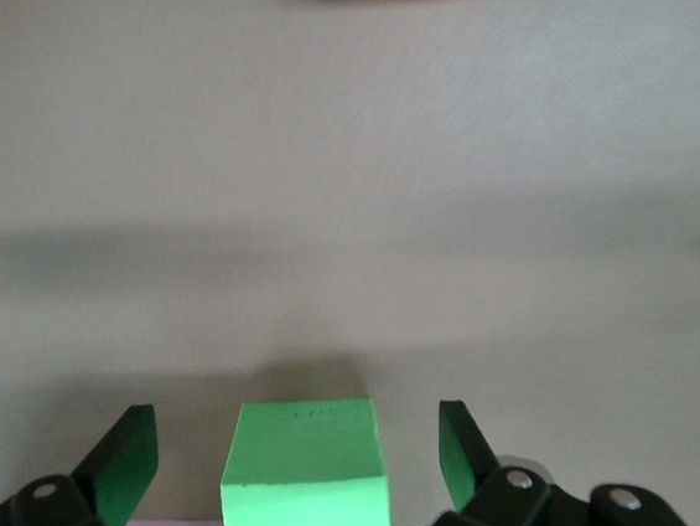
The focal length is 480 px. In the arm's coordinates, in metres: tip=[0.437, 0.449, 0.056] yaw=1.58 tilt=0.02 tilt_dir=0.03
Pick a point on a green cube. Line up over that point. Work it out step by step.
Green cube: pixel (301, 465)
Spot straight below the gripper: (305, 348)
Gap right in the image ≈ 0.001 m
Gap up in the image ≈ -0.023 m
Image right, in the arm's axes = (cos(yaw), sin(yaw)) = (cos(1.58), sin(1.58)) = (-0.009, 1.000)
Image up, in the arm's axes = (-sin(yaw), cos(yaw)) = (-1.000, -0.009)
Move = gap right * image right + gap up * image up = 0.001 * (-0.009, 1.000) + (-0.023) * (-1.000, -0.009) = (0.023, 0.001) m
Goal = tip + move = (0.437, 0.449) + (0.023, 0.001) = (0.460, 0.450) m
Length of the move = sqrt(0.023^2 + 0.001^2) = 0.023 m
Lined up before the move (within 0.02 m)? 0.023 >= 0.02, so no
